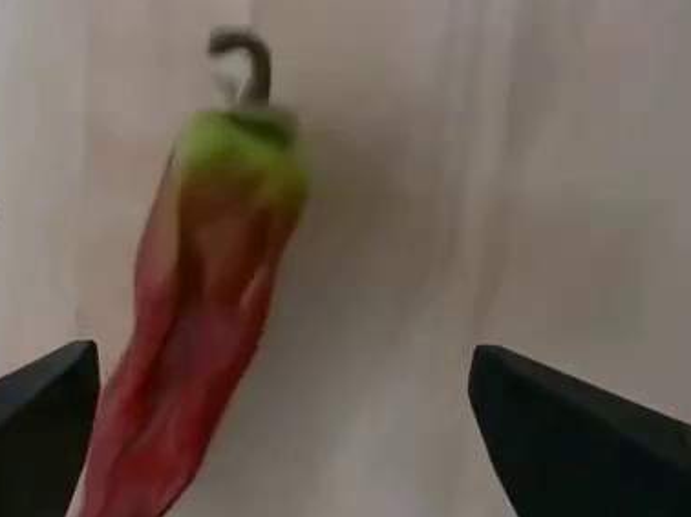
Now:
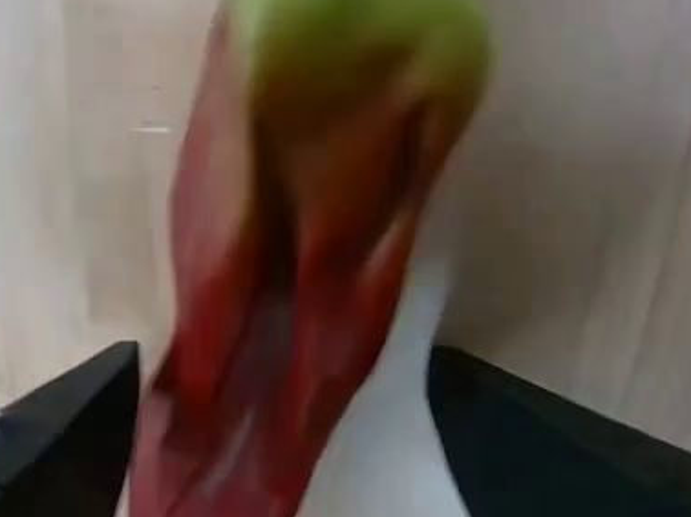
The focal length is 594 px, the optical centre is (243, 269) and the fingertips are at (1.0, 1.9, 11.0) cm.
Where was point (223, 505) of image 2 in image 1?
[149, 461]
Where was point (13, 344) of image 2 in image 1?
[16, 346]
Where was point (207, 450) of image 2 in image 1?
[142, 418]
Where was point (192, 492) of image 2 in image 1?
[130, 449]
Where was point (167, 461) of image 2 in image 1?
[117, 422]
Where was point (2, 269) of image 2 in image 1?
[17, 293]
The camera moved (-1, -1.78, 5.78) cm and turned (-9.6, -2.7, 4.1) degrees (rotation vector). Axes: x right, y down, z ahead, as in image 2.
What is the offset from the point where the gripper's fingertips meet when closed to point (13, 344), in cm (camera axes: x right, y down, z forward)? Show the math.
Match in image 1: (16, 346)
Lens distortion: small
Corrected for the turn = (16, 346) rotated by (9.6, 2.7, -4.1) degrees = (52, 260)
Shift in y = 260 − 344 = -84 px
Pixels from centre = 260 − 269 = -9 px
Depth = (focal length × move down − pixels from centre × move ahead) ÷ shift = (594 × (-1.78) − (-9) × 5.78) ÷ (-84) = (-1057.32 − (-52.02)) ÷ (-84) = -1005.3 ÷ (-84) = 12.0 cm
Right of the camera = (x − centre x) × depth ÷ focal length = (13 − 243) × 12.0 ÷ 594 = -4.6 cm
Down from the camera = (y − centre y) × depth ÷ focal length = (344 − 269) × 12.0 ÷ 594 = 1.5 cm
From the fingertips = (right, down, depth) − fingertips = (-4.6, 1.5, 12.0) − (1.0, 1.9, 11.0) = (-5.6, -0.4, 1.0) cm
If I closed now, would that point be between the fingertips? no
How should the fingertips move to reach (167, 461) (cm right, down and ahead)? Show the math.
Match in image 1: (117, 422)
Lens distortion: small
Corrected for the turn = (117, 422) rotated by (9.6, 2.7, -4.1) degrees = (157, 326)
Shift in y = 326 − 461 = -135 px
Pixels from centre = 326 − 269 = 57 px
Depth = (focal length × move down − pixels from centre × move ahead) ÷ shift = (594 × (-1.78) − 57 × 5.78) ÷ (-135) = (-1057.32 − 329.46) ÷ (-135) = -1386.78 ÷ (-135) = 10.3 cm
Right of the camera = (x − centre x) × depth ÷ focal length = (167 − 243) × 10.3 ÷ 594 = -1.3 cm
Down from the camera = (y − centre y) × depth ÷ focal length = (461 − 269) × 10.3 ÷ 594 = 3.3 cm
From the fingertips = (right, down, depth) − fingertips = (-1.3, 3.3, 10.3) − (1.0, 1.9, 11.0) = (-2.3, 1.4, -0.7) cm
If I closed now, would that point be between the fingertips? maybe
